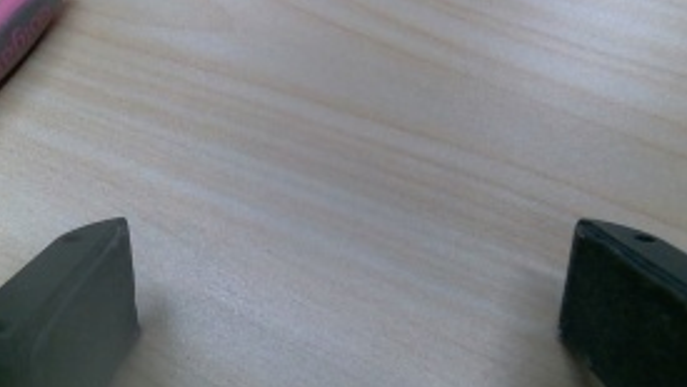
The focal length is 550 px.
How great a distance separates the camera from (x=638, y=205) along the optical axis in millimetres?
121

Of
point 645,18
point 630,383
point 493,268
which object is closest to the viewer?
point 630,383

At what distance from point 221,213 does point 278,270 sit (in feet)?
0.059

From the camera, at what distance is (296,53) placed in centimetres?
13.6

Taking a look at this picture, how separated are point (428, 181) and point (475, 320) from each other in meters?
0.032

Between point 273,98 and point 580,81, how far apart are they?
7.5 centimetres

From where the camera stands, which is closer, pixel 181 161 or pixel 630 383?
pixel 630 383

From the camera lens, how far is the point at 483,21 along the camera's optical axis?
14.6cm

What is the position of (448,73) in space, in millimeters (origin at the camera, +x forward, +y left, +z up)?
(136, -25, 29)

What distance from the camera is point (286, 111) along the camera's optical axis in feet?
0.418

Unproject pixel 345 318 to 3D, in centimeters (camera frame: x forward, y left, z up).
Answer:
(10.4, 0.0, -2.4)

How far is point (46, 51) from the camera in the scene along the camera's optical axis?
13.2 cm

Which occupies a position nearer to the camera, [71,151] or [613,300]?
[613,300]

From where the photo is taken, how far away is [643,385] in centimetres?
7.5

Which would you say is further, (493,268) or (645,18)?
(645,18)

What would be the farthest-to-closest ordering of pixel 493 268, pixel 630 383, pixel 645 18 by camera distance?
pixel 645 18 → pixel 493 268 → pixel 630 383

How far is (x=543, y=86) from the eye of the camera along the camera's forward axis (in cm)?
13.6

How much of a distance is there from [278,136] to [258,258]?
0.030 metres

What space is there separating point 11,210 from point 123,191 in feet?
0.078

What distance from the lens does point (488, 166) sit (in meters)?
0.124

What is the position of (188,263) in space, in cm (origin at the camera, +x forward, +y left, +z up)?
(10.7, 3.1, -1.4)

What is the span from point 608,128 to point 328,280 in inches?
2.96

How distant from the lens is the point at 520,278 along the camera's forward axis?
111mm
